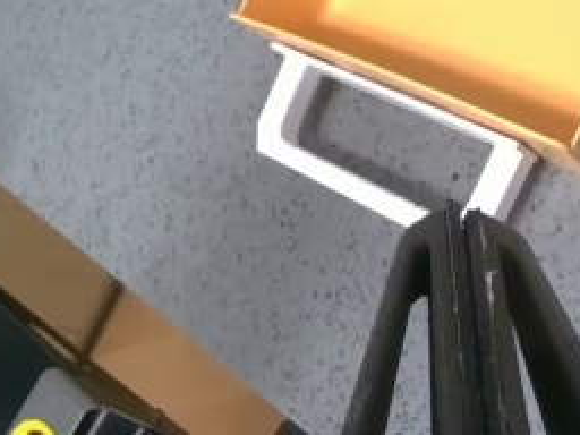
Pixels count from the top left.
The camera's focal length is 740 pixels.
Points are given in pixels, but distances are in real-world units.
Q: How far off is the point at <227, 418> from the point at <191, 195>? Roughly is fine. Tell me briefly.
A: Close to 98 cm.
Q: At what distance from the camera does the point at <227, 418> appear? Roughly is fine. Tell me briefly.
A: About 137 cm from the camera.
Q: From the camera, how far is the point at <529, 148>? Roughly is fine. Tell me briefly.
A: 33 cm, roughly.
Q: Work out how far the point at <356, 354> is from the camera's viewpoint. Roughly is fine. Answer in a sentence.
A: It's roughly 39 cm from the lens.
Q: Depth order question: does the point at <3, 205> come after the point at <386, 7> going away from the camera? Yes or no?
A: yes
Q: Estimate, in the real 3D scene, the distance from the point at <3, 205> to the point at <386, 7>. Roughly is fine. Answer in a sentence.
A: They're about 103 cm apart.
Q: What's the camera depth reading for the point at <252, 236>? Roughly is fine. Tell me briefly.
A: About 44 cm from the camera.
